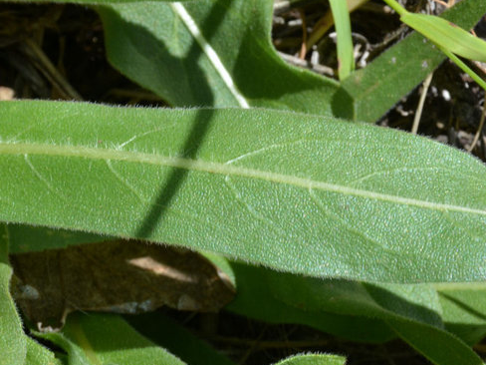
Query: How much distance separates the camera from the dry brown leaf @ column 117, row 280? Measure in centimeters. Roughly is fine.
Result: 20
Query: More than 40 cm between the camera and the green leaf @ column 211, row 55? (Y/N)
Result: N.
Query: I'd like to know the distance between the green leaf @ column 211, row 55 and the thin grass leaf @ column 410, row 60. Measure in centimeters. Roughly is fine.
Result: 4
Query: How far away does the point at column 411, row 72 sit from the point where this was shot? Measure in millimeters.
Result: 203
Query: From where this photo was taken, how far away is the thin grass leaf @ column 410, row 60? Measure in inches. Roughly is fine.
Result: 8
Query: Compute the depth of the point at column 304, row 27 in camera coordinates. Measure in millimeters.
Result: 228
